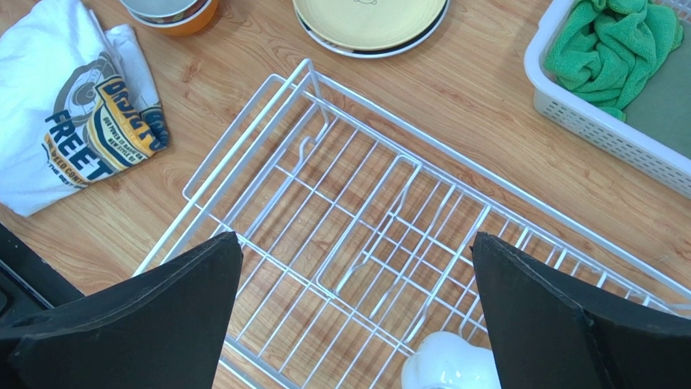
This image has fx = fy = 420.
Prompt: Sorting the image centre and the white bowl @ (x=451, y=385) by x descending, which comes first, the object or the centre?
Response: the object

Prompt: If the image were rotated a full 360 degrees, which side would the white bowl @ (x=451, y=385) be on, left or right?
Response: right

